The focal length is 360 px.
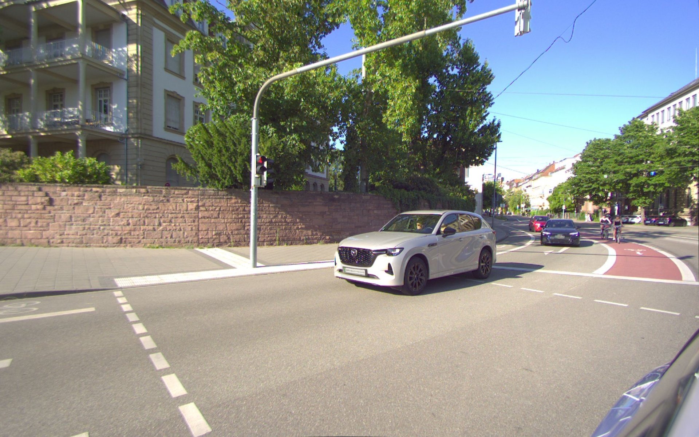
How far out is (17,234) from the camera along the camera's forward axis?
13.1 metres

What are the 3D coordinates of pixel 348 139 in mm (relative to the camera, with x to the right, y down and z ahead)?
(168, -3397, 16989)

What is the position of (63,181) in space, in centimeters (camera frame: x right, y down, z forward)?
(-1094, -125, 1406)

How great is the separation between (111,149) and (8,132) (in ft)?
21.1

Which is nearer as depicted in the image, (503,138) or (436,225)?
(436,225)

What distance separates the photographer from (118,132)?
82.2ft

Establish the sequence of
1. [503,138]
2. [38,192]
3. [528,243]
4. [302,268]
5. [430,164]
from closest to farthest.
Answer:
[302,268] < [38,192] < [528,243] < [430,164] < [503,138]

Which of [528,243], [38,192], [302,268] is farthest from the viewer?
[528,243]

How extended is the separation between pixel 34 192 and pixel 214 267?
8.42 m

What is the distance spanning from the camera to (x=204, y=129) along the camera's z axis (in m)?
14.4

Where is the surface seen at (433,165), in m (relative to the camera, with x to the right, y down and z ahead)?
(7.51, -3.97, 30.78)

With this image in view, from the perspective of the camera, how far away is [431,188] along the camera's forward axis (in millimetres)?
21684

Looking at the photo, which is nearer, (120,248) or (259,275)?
(259,275)

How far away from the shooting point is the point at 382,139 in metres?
17.8

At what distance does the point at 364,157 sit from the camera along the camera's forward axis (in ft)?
59.1

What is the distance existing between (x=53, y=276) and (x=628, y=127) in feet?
230

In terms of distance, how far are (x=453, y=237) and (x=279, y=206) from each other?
30.4 feet

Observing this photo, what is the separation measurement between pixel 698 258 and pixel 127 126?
31.3 m

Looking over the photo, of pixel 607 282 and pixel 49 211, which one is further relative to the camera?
pixel 49 211

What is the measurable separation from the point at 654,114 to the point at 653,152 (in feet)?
54.8

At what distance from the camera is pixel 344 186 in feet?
60.1

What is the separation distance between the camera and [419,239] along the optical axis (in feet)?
23.7

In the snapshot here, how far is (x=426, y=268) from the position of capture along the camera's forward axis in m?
7.28
